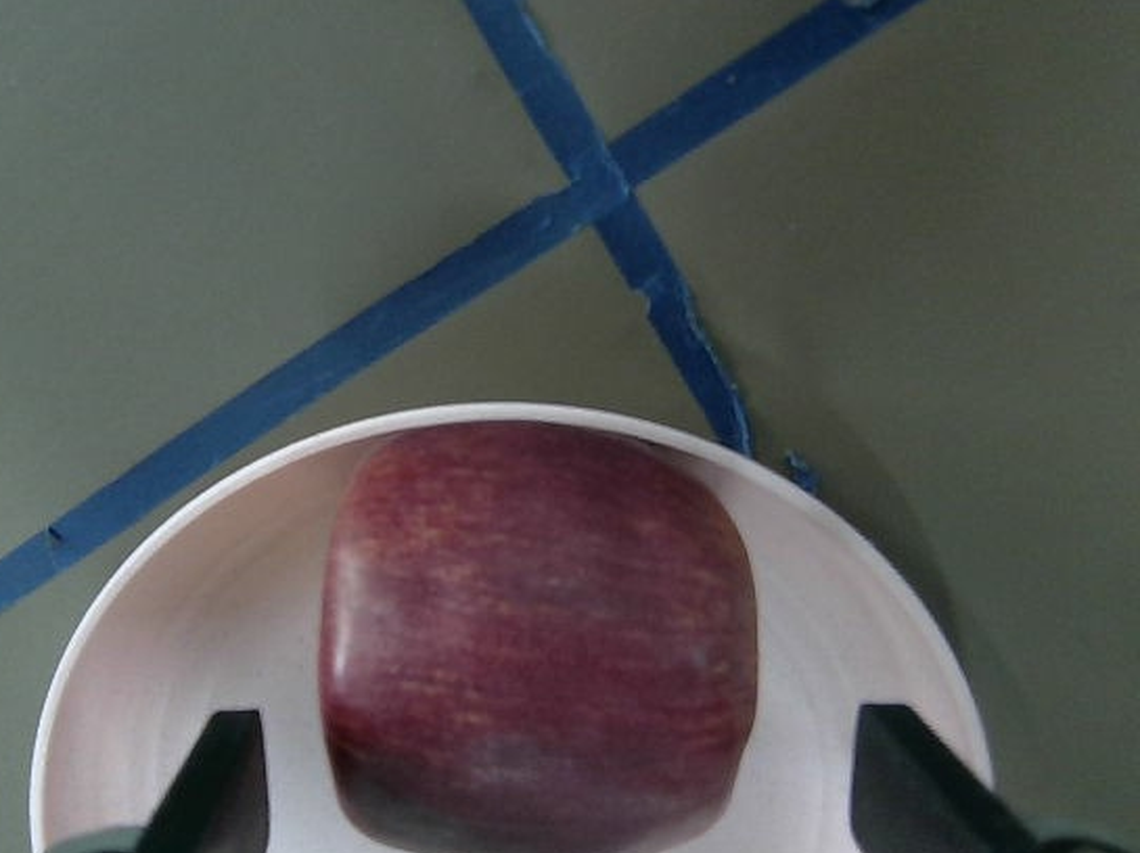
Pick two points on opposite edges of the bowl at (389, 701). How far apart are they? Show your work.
True span ≈ 18.1 cm
Opposite edges: (47, 701), (971, 701)
Apparent span = 971 - 47 = 924 px
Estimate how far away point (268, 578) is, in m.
0.203
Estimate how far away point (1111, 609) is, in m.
0.211
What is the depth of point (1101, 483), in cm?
20.3
